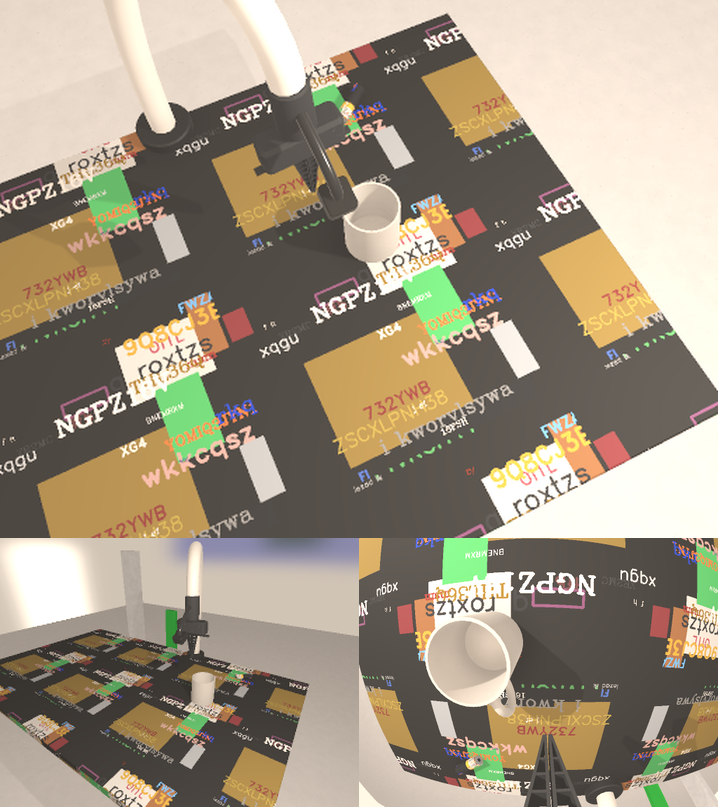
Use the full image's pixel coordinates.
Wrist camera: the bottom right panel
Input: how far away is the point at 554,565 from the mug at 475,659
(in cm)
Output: 15.8
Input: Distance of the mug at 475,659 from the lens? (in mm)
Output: 235
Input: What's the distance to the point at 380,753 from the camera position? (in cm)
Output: 165.8
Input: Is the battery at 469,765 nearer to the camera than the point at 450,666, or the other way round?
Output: point at 450,666
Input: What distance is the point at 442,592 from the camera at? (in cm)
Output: 20.6
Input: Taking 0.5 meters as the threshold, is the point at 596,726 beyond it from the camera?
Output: no
